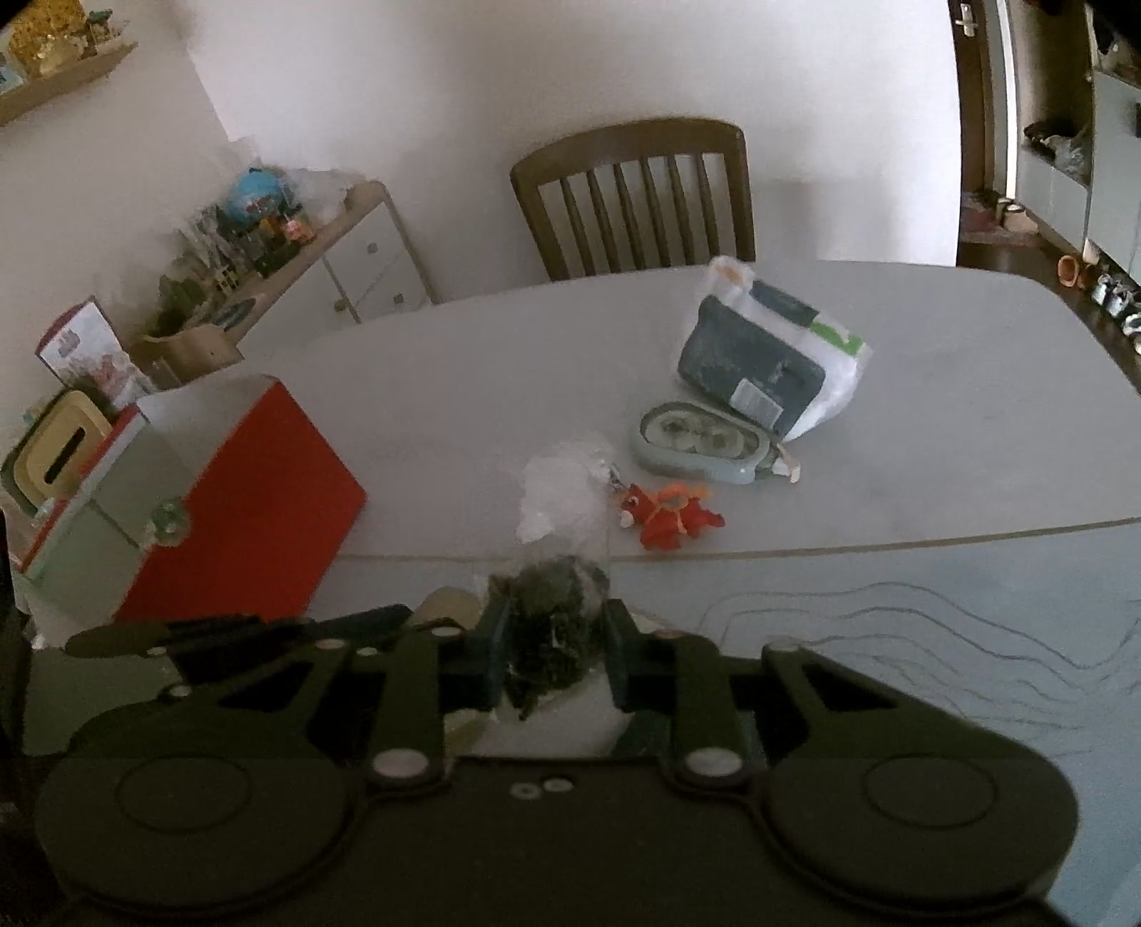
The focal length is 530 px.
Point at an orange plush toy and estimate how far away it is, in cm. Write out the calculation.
Position in the image: (671, 513)
Edges: (622, 519), (717, 514)
Apparent size = √((717 - 622)² + (519 - 514)²) = 95 px
Real size ≈ 4.7 cm
Depth = focal length · real size / apparent size = 530 · 4.7 / 95 = 26.2 cm
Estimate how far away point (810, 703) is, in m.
0.068
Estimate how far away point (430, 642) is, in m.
0.094
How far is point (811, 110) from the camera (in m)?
0.749
